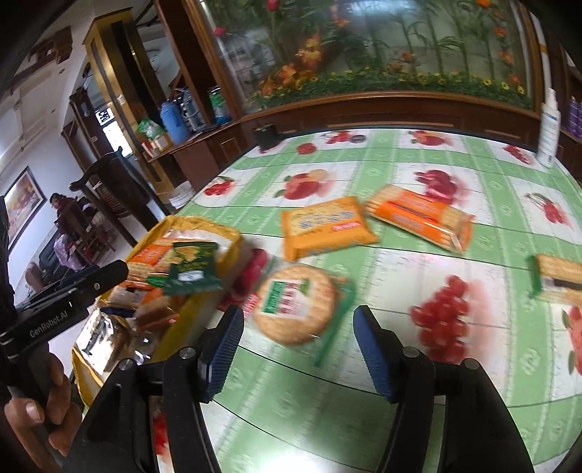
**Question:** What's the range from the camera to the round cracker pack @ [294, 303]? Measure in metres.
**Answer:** That's 0.182 m.

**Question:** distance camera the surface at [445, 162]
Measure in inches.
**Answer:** Close to 11.2 in.

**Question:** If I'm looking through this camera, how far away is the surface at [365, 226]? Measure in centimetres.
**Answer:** Depth: 21.9 cm.

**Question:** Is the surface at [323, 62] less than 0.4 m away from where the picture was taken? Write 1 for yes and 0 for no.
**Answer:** 0

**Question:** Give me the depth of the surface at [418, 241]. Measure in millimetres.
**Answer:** It's about 204 mm away.

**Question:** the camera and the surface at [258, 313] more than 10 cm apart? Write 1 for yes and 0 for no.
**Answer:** 1

